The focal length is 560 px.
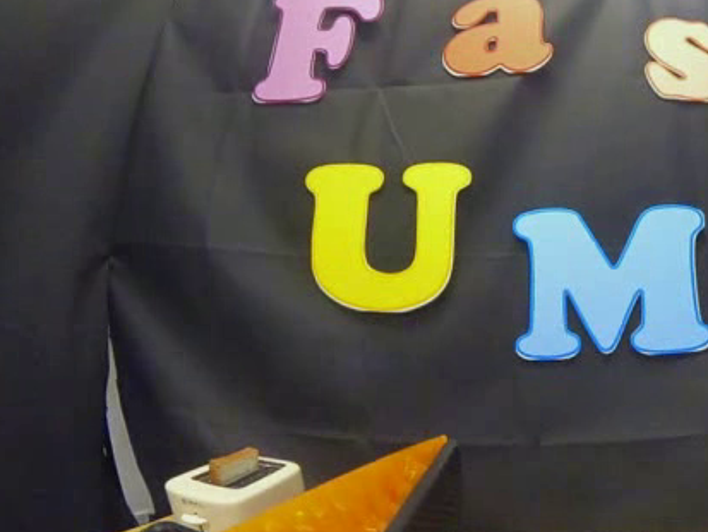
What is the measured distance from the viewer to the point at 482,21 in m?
1.075

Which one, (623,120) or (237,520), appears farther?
(623,120)

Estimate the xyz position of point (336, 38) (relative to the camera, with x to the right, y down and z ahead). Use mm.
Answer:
(-79, -572, 1197)

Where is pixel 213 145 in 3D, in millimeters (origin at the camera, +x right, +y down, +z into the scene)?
(-340, -293, 1241)

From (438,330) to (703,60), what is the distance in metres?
0.775

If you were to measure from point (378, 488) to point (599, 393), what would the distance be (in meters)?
0.797

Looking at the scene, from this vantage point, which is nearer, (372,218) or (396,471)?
(396,471)

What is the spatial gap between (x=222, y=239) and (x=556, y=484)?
82.3 cm

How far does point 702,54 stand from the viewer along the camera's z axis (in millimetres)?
857

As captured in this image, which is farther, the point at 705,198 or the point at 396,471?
the point at 705,198

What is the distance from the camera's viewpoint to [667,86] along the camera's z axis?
2.855 feet

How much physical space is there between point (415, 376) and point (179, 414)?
21.95 inches

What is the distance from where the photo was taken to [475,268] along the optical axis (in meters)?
0.952

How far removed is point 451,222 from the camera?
0.982 m

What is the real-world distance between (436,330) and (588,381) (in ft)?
0.901

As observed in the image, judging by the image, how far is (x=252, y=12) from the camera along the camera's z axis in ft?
4.335

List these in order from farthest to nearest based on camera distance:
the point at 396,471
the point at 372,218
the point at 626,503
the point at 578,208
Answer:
the point at 372,218 > the point at 578,208 > the point at 626,503 > the point at 396,471

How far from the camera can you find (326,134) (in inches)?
44.81

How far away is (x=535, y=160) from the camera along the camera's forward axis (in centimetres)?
94.9

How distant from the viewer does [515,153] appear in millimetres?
971

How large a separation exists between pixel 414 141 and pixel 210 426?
0.774 metres

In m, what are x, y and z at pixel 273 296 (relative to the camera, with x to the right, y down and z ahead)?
(-0.161, 0.066, 1.093)

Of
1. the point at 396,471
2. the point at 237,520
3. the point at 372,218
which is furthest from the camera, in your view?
the point at 372,218
